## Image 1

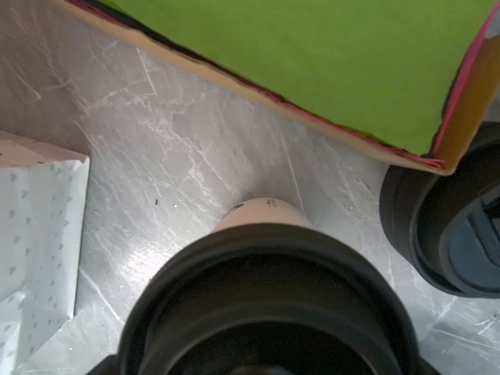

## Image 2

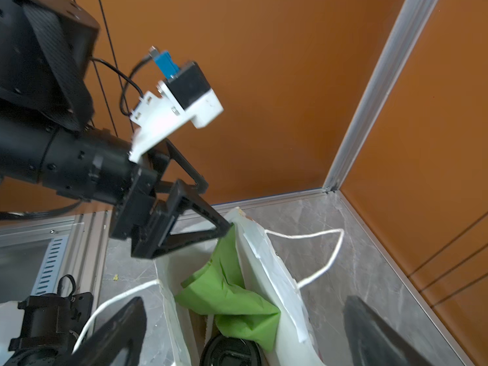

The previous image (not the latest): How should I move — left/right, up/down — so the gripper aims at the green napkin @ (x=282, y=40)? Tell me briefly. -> 1 centimeter right and 10 centimeters up in the tool frame.
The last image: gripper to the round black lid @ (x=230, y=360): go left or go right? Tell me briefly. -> Left, that's it.
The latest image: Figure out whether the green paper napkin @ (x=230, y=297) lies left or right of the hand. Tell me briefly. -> Left!
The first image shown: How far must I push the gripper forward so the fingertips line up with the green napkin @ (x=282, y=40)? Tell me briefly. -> Approx. 8 centimeters.
